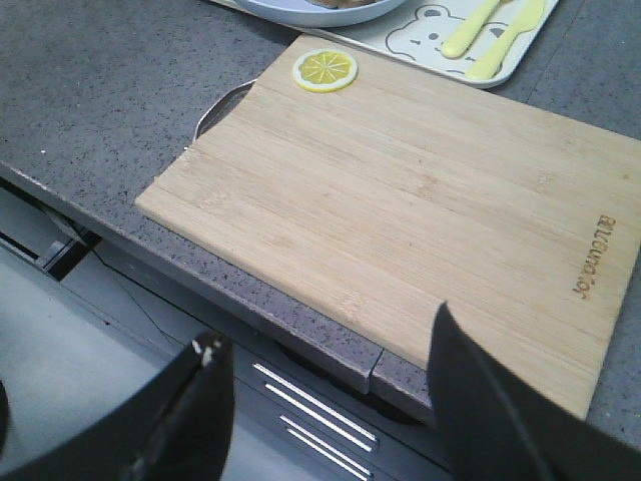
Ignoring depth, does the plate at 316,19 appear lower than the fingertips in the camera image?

No

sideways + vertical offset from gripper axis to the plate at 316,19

Left by 0.3 inches / up by 3.6 inches

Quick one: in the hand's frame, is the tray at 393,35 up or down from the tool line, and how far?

Up by 3.1 inches

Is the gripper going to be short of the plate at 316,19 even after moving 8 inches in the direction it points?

Yes

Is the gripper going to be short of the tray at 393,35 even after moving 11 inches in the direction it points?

Yes

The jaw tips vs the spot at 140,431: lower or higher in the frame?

Higher

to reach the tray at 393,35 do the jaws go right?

Yes

